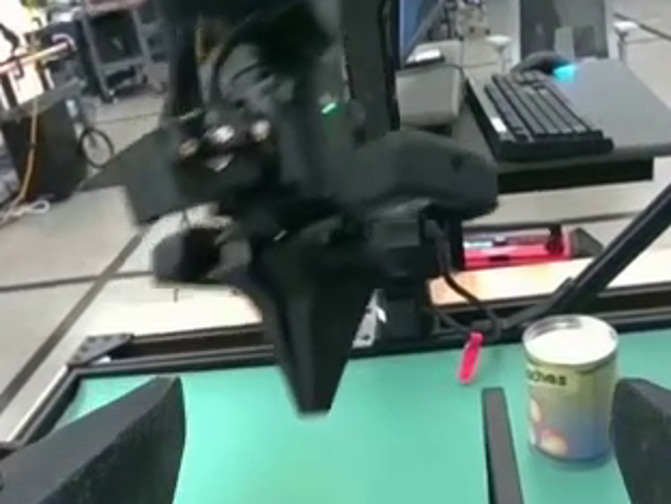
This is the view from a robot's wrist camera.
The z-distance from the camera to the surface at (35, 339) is 275.4 centimeters.
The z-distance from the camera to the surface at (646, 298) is 71.2 centimeters.
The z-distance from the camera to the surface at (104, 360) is 78.3 centimeters.
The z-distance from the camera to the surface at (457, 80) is 118.3 centimeters.
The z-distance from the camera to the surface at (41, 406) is 71.8 centimeters.
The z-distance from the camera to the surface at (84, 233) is 378.4 centimeters.
